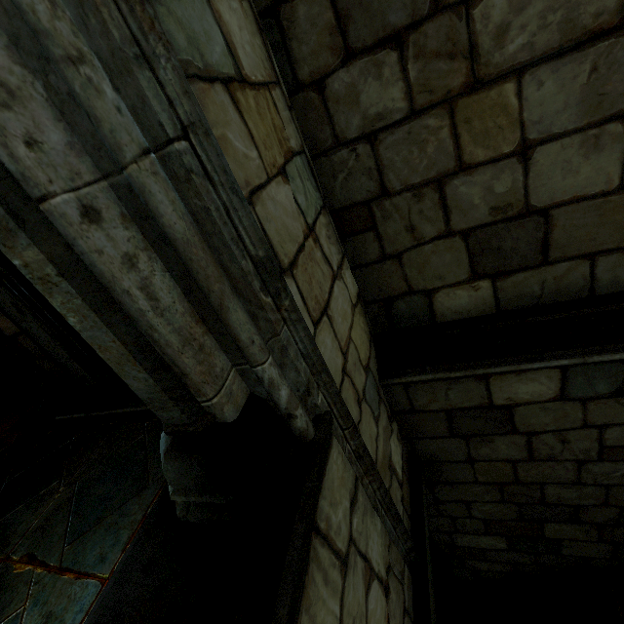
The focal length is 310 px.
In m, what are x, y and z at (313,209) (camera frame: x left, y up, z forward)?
(-0.01, 0.60, 1.83)

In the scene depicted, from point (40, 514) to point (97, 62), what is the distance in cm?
361

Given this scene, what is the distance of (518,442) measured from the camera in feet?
8.30

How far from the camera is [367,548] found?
1.56m

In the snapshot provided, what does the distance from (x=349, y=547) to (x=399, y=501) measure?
112cm

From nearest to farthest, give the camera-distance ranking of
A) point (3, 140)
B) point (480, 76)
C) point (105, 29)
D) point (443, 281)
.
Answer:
point (3, 140) → point (105, 29) → point (480, 76) → point (443, 281)

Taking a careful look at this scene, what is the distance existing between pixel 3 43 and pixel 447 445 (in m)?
3.28

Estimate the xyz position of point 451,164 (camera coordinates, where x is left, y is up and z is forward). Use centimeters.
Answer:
(-82, 86, 182)

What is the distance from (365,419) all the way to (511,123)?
185cm

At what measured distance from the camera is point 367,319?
2.53m

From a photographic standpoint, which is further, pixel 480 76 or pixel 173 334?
pixel 480 76

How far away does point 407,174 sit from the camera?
1.90 metres

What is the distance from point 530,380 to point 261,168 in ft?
7.22

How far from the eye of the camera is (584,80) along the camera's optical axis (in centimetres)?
151

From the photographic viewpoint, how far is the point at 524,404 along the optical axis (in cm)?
228

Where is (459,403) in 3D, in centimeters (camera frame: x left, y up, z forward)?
(-114, -70, 241)

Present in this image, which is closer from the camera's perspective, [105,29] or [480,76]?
[105,29]

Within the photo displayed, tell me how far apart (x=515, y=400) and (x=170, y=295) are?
2.43 m

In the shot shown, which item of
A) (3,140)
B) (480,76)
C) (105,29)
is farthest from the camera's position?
(480,76)

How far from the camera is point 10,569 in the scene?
92.3 inches

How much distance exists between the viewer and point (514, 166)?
1763 mm

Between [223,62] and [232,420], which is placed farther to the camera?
[223,62]

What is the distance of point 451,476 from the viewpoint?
9.78ft
